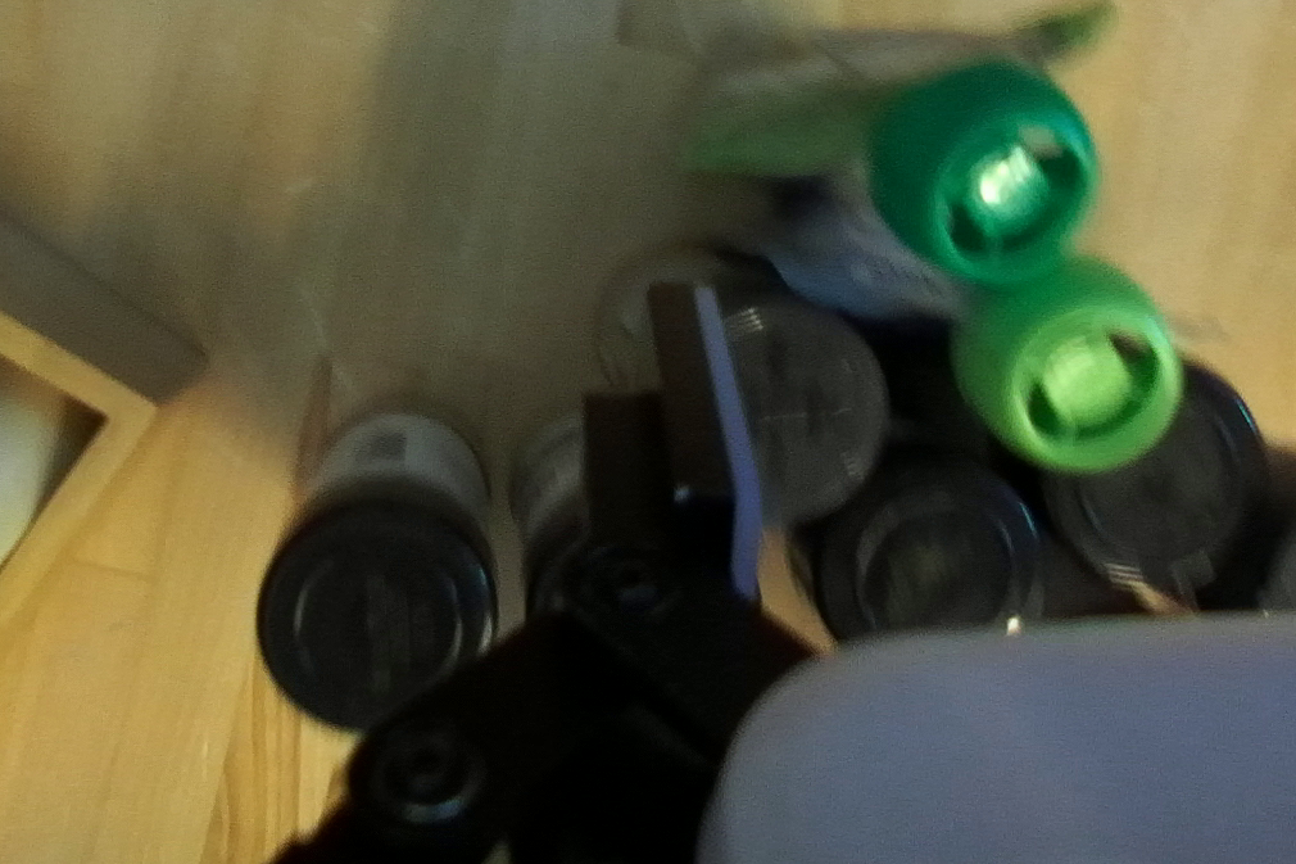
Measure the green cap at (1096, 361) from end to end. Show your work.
Actual span ≈ 3.1 cm
Endpoints: (975, 410), (1167, 334)
Apparent span = √((1167 - 975)² + (410 - 334)²) = 206 px
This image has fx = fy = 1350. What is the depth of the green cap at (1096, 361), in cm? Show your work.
Distance from the camera = focal length × actual span / apparent span = 1350 × 3.1 / 206 = 20.3 cm
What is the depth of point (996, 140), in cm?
19.6
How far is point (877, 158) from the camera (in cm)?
20.6
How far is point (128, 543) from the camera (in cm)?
34.9
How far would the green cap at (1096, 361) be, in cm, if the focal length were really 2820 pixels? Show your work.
Distance from the camera = focal length × actual span / apparent span = 2820 × 3.1 / 206 = 42.4 cm
